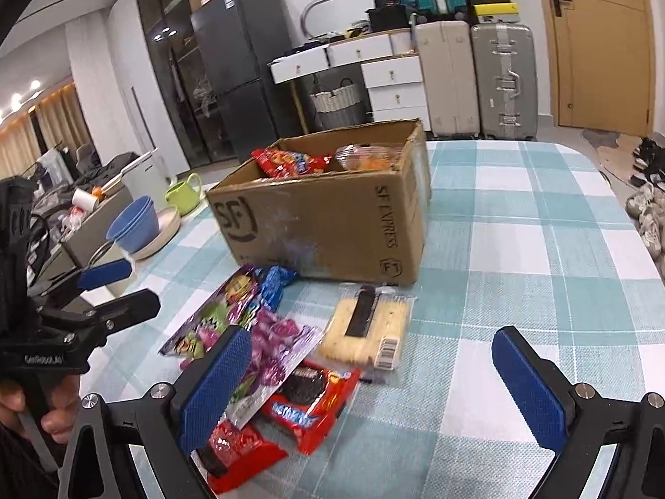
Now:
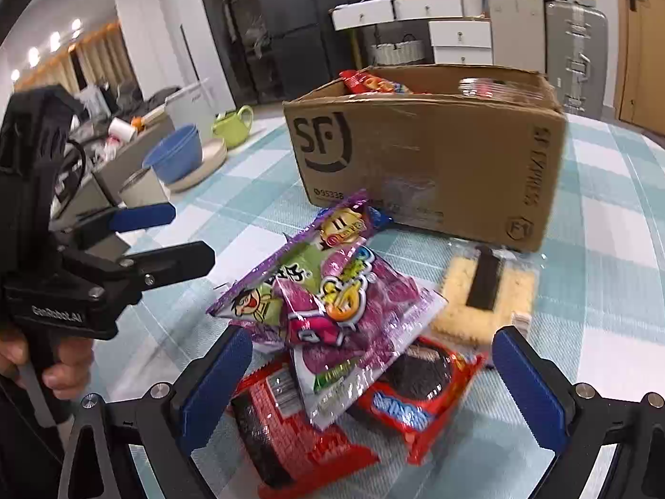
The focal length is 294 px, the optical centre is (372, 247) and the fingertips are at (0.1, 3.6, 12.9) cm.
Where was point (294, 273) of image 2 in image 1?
[211, 323]
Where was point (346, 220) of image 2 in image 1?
[241, 283]
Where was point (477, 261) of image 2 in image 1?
[357, 299]
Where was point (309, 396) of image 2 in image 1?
[229, 406]
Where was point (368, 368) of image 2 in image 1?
[269, 385]
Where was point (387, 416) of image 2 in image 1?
[281, 418]
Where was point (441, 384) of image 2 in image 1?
[318, 393]
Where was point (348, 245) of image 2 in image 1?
[242, 301]
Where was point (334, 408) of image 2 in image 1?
[247, 414]
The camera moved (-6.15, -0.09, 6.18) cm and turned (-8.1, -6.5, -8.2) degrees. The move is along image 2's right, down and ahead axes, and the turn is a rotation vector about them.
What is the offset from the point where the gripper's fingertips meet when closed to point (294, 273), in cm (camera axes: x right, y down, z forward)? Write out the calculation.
Same point in image 1: (211, 323)
Lens distortion: too large to triangulate
Estimated depth ≈ 13.2 cm
Right of the camera = (x - centre x) × depth / focal length = (294 - 372) × 13.2 / 294 = -3.5 cm
Down from the camera = (y - centre y) × depth / focal length = (273 - 247) × 13.2 / 294 = 1.2 cm
From the fingertips = (right, down, depth) - fingertips = (-3.5, 1.2, 13.2) - (0.1, 3.6, 12.9) = (-3.6, -2.4, 0.3) cm
Between the fingers? no
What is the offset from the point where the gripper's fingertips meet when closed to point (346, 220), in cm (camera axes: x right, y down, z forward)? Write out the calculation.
Same point in image 1: (241, 283)
Lens distortion: too large to triangulate
Estimated depth ≈ 15.2 cm
Right of the camera = (x - centre x) × depth / focal length = (346 - 372) × 15.2 / 294 = -1.3 cm
Down from the camera = (y - centre y) × depth / focal length = (220 - 247) × 15.2 / 294 = -1.4 cm
From the fingertips = (right, down, depth) - fingertips = (-1.3, -1.4, 15.2) - (0.1, 3.6, 12.9) = (-1.4, -5.0, 2.3) cm
Between the fingers? no
